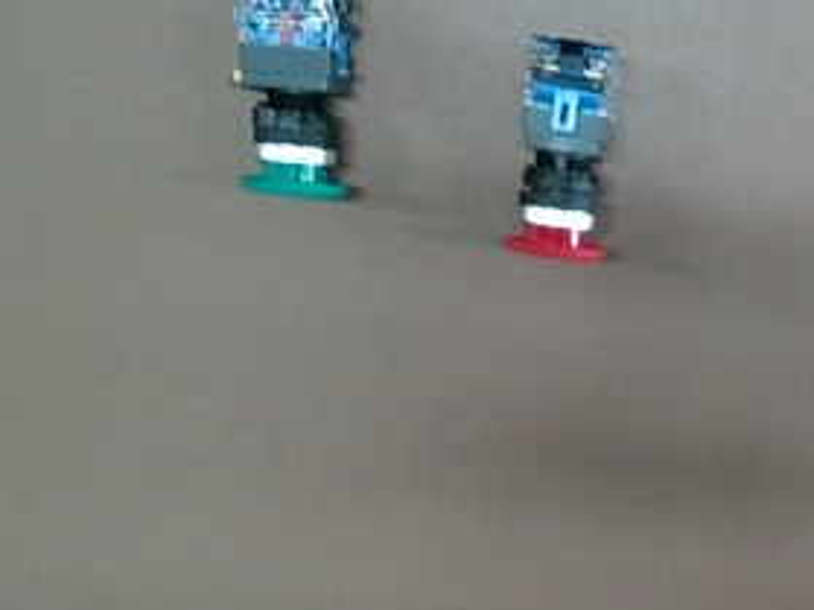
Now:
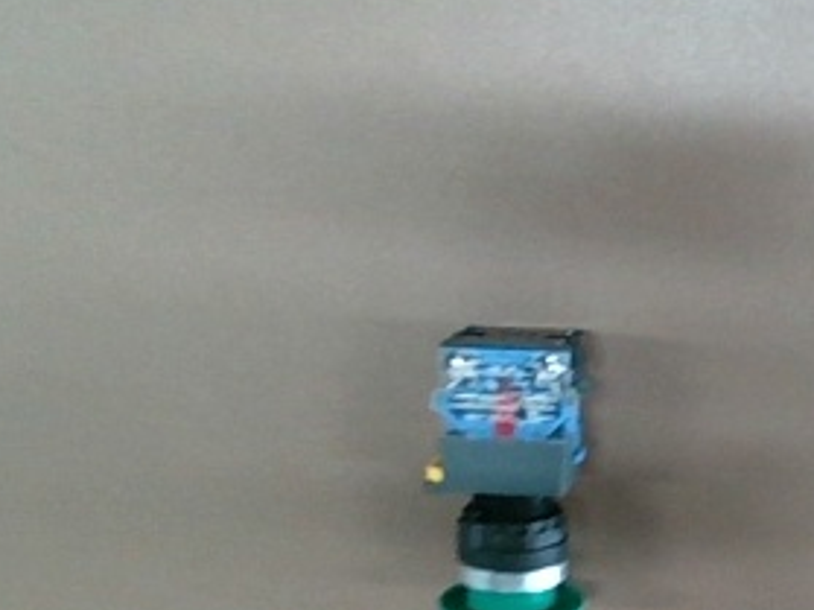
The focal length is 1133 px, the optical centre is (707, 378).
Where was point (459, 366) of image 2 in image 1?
out of view
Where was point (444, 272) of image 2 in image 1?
out of view
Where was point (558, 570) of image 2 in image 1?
[327, 154]
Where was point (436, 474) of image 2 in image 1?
[237, 75]
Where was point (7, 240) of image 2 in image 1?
out of view
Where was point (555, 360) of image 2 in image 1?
out of view
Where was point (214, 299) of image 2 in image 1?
out of view
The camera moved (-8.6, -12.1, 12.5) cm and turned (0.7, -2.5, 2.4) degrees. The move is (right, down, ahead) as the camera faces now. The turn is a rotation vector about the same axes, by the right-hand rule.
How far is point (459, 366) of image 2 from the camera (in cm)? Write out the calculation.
Match in image 1: out of view, so can't triangulate
Estimated depth ≈ 27.8 cm
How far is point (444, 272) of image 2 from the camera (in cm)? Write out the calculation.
Match in image 1: out of view, so can't triangulate
Estimated depth ≈ 30.0 cm
